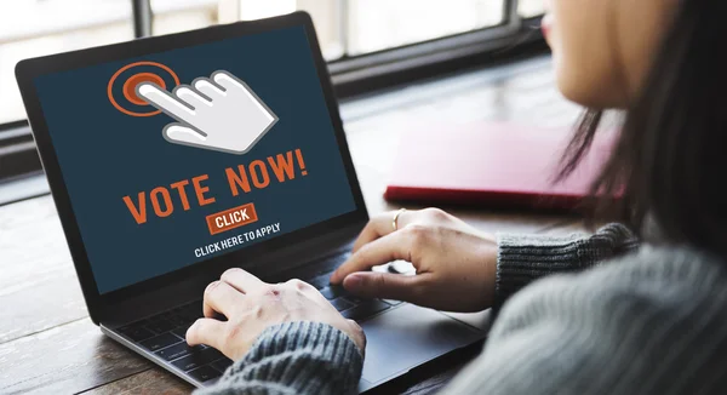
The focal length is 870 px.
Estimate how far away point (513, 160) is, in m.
1.34
